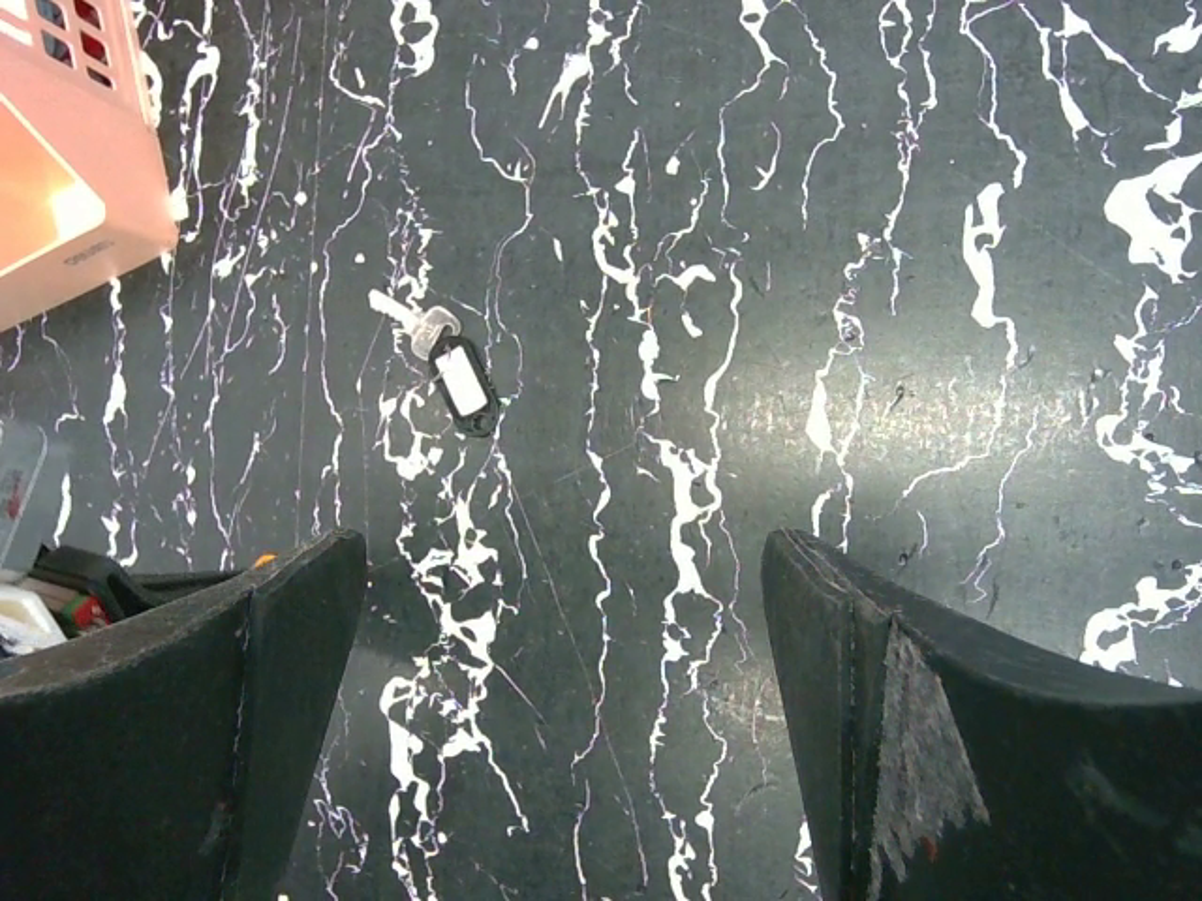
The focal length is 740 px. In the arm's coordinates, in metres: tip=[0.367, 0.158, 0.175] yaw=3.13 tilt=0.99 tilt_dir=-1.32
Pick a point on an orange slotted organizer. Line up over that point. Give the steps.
Orange slotted organizer: at (89, 151)
Going straight down, the gripper lands at: (712, 520)
Offset right in the picture ≈ -0.289 m
Offset up in the picture ≈ 0.176 m
Picture right, in the arm's axes = (cos(yaw), sin(yaw)) = (cos(3.13), sin(3.13)) = (-1.000, 0.012)
Picture up, in the arm's axes = (-sin(yaw), cos(yaw)) = (-0.012, -1.000)
Move = offset right × picture right + offset up × picture up = -0.289 × (-1.000, 0.012) + 0.176 × (-0.012, -1.000) = (0.287, -0.179) m
Target = tip + move = (0.367, 0.158) + (0.287, -0.179) = (0.654, -0.021) m
Distance to move = √(0.287² + (-0.179)²) = 0.338 m
Lined up before moving (within 0.02 m)? 0.338 ≥ 0.02, so no
